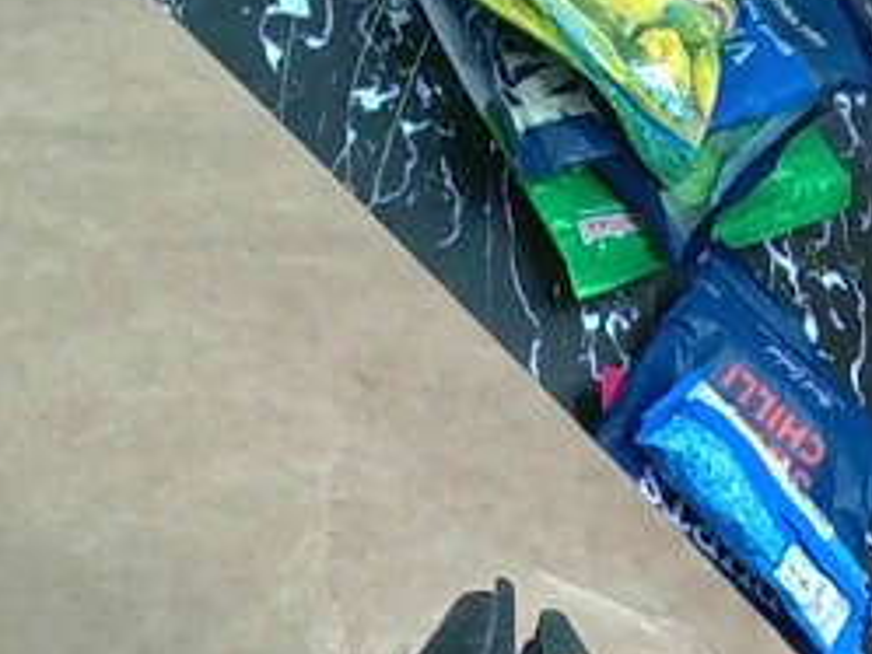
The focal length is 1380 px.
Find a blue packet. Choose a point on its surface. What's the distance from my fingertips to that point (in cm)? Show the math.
Where the fingertips would meet: at (515, 632), depth ≈ 14.9 cm
Blue packet: at (709, 456), depth ≈ 52.5 cm
Ahead = object depth − fingertip depth = 52.5 − 14.9 = 37.6 cm
Right of the fingertips ≈ 6.9 cm
Down from the fingertips ≈ -1.9 cm
Straight-line distance = √(ahead² + right² + down²) = √(37.6² + 6.9² + (-1.9)²) = 38.3 cm
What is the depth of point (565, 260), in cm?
54.6
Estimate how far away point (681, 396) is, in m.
0.540
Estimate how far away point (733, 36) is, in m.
0.601
